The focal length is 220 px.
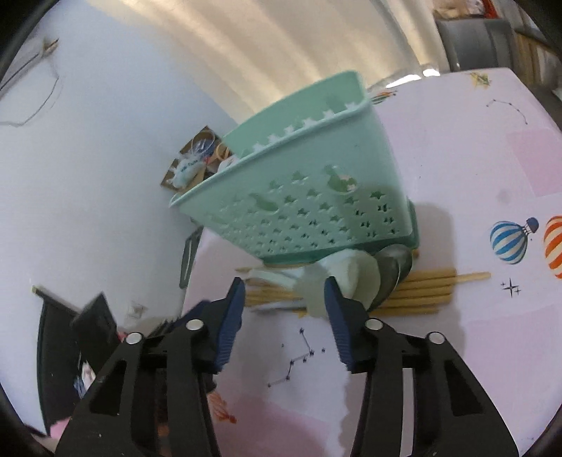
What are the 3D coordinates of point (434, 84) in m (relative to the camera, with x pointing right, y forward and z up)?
(0.262, 0.252, 0.261)

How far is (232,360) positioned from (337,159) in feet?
0.888

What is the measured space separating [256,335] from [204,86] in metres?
1.360

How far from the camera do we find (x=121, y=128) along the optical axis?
42.25 inches

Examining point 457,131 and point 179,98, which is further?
point 179,98

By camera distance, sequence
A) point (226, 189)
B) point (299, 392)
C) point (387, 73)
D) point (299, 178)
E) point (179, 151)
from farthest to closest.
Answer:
point (179, 151) > point (387, 73) > point (299, 392) > point (226, 189) > point (299, 178)

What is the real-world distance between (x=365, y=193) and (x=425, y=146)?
0.582 feet

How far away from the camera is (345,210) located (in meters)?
0.155

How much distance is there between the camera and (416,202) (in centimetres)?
20.3

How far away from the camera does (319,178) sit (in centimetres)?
13.0

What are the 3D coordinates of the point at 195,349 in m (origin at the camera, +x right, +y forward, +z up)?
(-0.034, 0.067, -0.044)

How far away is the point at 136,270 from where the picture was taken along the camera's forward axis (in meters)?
1.105

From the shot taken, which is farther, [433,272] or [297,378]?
[297,378]

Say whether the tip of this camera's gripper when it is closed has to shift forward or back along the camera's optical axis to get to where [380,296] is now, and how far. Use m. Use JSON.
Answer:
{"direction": "forward", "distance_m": 0.032}

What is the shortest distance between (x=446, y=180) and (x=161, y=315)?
1550 mm

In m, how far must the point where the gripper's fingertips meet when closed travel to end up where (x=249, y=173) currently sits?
0.078

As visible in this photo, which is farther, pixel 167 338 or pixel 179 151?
pixel 179 151

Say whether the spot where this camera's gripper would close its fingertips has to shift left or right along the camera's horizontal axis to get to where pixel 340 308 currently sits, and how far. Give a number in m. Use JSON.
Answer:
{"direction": "right", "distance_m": 0.023}

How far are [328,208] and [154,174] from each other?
154.4 centimetres

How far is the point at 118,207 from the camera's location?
1.055 m

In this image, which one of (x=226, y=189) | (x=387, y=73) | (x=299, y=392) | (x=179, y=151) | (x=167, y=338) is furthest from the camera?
(x=179, y=151)

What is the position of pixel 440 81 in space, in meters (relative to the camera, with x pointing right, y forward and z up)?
(0.278, 0.245, 0.272)

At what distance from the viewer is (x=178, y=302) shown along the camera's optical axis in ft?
4.277

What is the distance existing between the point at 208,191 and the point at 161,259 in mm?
1363

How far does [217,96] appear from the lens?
3.635 ft

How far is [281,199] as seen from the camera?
15.5 centimetres

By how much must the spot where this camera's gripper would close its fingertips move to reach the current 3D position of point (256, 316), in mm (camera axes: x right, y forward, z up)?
(-40, 131, -72)
